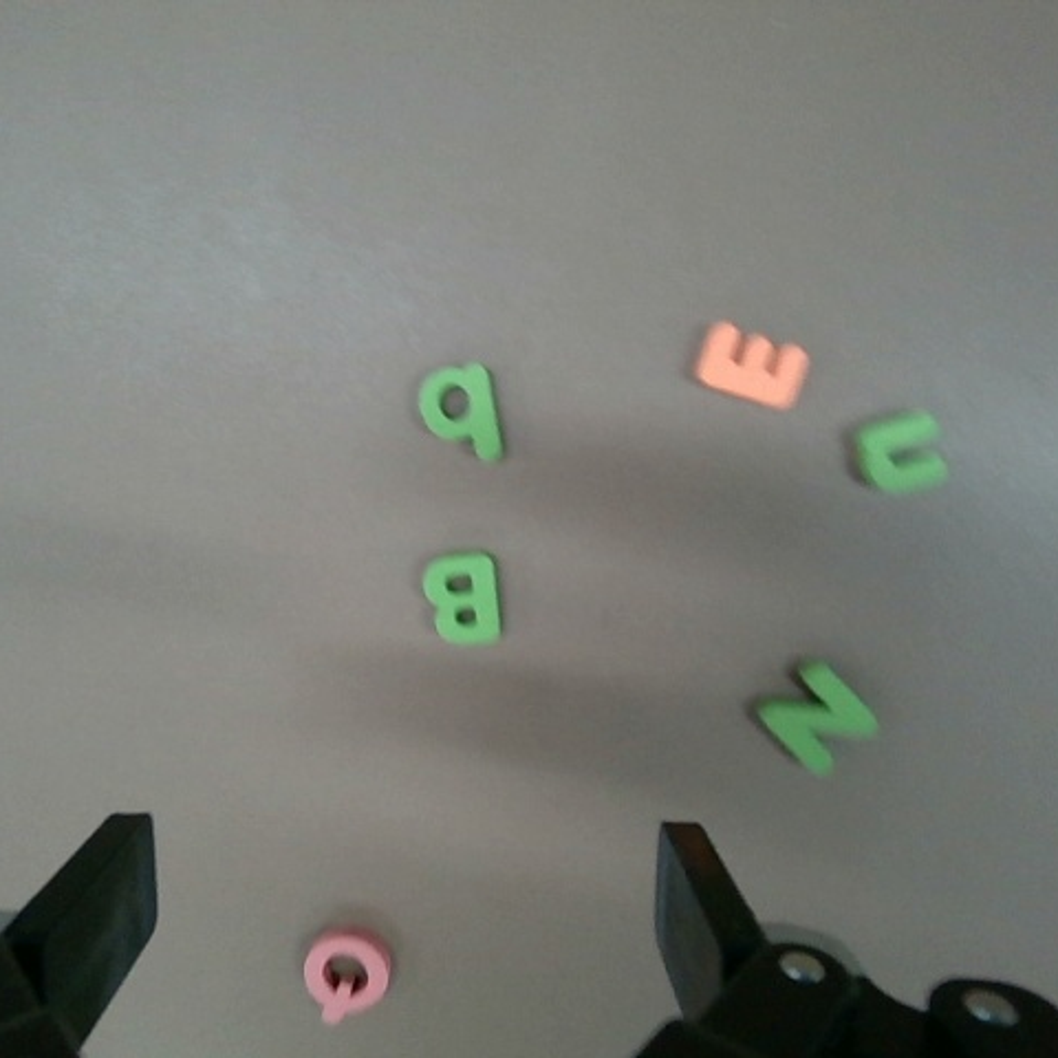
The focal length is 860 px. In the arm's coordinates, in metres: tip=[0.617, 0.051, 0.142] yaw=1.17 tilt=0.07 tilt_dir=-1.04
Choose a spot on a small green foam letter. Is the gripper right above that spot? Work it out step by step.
Small green foam letter: at (461, 583)
Going straight down, the gripper lands at: (450, 650)
Gap right in the image ≈ 0.006 m
Gap up in the image ≈ 0.025 m
Image right, in the arm's axes = (cos(yaw), sin(yaw)) = (cos(1.17), sin(1.17)) = (0.390, 0.921)
Image up, in the arm's axes = (-sin(yaw), cos(yaw)) = (-0.921, 0.390)
Move = gap right × image right + gap up × image up = 0.006 × (0.390, 0.921) + 0.025 × (-0.921, 0.390) = (-0.021, 0.015) m
Goal = tip + move = (0.617, 0.051) + (-0.021, 0.015) = (0.596, 0.066) m
Distance to move = √((-0.021)² + 0.015²) = 0.026 m
Lined up (within 0.02 m)? 0.026 ≥ 0.02, so no
